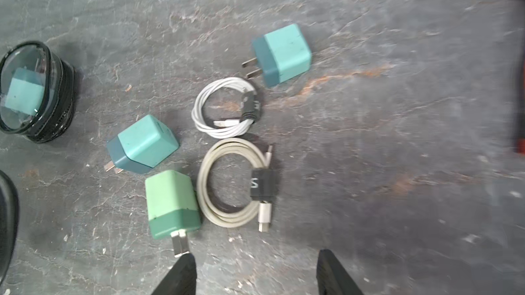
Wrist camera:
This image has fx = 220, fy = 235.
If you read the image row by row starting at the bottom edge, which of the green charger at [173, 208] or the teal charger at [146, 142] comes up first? The green charger
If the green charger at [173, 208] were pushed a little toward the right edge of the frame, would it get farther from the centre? No
